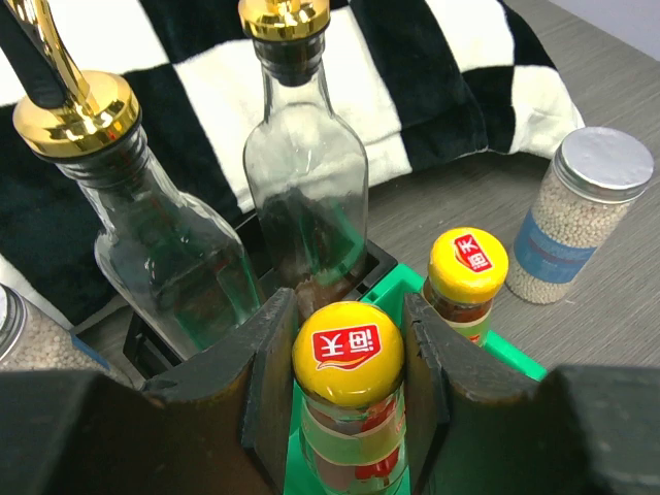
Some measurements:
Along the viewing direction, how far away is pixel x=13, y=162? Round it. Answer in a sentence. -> The camera is 0.28 m from pixel x=13, y=162.
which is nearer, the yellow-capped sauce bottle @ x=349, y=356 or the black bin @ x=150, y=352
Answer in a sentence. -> The yellow-capped sauce bottle is the nearer one.
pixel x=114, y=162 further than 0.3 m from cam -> No
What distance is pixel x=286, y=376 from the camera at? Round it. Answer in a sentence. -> That's 0.12 m.
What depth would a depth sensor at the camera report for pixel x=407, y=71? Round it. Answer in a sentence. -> I'd say 0.34 m.
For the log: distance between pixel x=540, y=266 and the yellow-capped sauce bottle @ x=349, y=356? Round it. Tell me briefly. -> Roughly 0.27 m.
